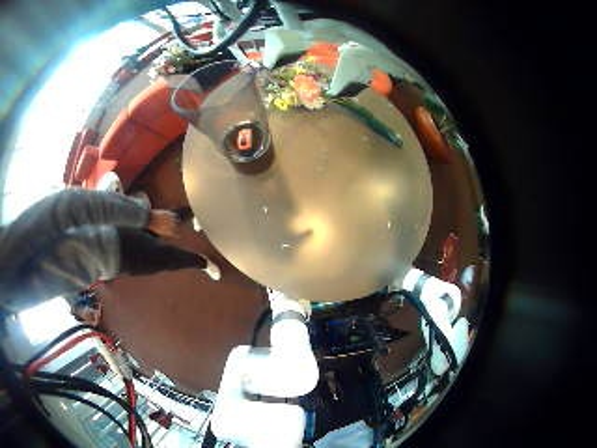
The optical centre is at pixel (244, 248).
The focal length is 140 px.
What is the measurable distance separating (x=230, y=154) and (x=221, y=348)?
184.9 centimetres

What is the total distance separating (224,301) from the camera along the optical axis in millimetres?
1320

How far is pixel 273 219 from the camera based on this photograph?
1.160ft

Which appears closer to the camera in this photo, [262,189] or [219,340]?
[262,189]

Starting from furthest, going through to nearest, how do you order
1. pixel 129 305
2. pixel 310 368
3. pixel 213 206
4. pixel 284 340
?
1. pixel 129 305
2. pixel 213 206
3. pixel 284 340
4. pixel 310 368

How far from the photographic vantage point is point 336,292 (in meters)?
0.336

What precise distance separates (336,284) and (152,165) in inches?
77.73

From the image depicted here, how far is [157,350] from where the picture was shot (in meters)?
1.869

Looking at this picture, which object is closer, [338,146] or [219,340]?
[338,146]

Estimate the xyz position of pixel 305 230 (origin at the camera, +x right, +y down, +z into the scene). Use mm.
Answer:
(160, -46, 337)

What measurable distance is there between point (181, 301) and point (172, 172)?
1.430 metres

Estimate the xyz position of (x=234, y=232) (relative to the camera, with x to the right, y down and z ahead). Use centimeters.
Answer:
(-2.3, -4.5, 38.6)

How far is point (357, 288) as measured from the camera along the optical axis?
0.318 m

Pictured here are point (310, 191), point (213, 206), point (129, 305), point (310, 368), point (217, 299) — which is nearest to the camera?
point (310, 368)

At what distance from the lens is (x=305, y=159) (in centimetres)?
30.6

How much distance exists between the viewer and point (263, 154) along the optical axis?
0.811 feet

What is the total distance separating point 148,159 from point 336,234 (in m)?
1.804

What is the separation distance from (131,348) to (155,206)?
3417 millimetres

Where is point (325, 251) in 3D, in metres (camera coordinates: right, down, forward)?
(0.216, 0.007, 0.330)

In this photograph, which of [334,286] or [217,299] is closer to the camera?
[334,286]

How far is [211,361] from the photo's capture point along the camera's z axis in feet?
5.046

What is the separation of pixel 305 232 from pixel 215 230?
9.72 inches

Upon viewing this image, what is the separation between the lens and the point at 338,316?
410 mm
